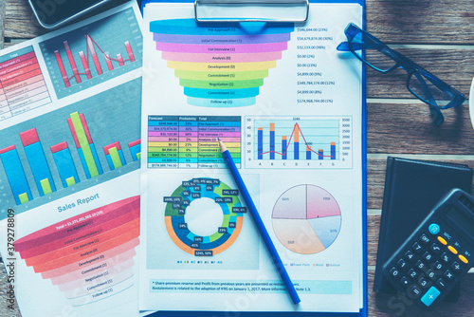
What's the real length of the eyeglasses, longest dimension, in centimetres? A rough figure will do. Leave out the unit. 13
